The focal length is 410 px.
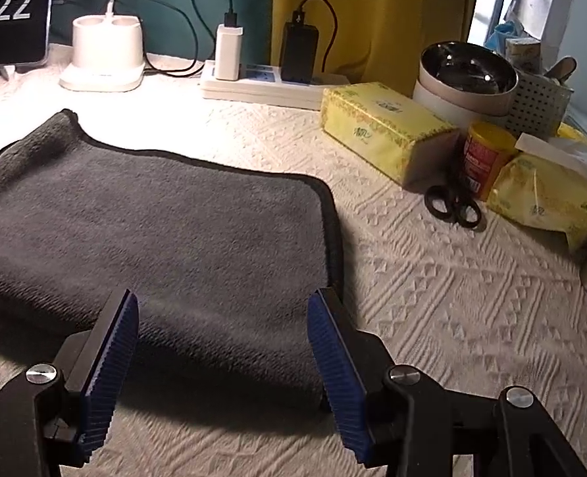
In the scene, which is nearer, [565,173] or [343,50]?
[565,173]

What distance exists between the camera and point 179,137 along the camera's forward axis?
374mm

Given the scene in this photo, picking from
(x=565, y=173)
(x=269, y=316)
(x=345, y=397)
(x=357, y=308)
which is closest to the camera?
(x=345, y=397)

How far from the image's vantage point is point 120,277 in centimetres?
22.3

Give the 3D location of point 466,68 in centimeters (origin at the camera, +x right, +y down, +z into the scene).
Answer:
(21.8, -19.5, 42.9)

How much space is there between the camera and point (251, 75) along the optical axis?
460 millimetres

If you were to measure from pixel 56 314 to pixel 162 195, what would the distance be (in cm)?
13.5

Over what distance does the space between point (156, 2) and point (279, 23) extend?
0.548 ft

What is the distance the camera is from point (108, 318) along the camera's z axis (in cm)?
9.5

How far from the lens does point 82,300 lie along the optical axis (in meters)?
0.186

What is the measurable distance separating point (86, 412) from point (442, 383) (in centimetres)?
21.0

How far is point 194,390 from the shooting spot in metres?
0.193

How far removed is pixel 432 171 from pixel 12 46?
54.3cm

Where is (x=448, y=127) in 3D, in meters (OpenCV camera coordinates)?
(0.160, -0.106, 0.379)

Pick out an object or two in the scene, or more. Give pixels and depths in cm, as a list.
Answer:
- steel bowl (468,79): 42.6 cm

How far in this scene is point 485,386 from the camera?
0.734 ft

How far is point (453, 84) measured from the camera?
1.396 ft
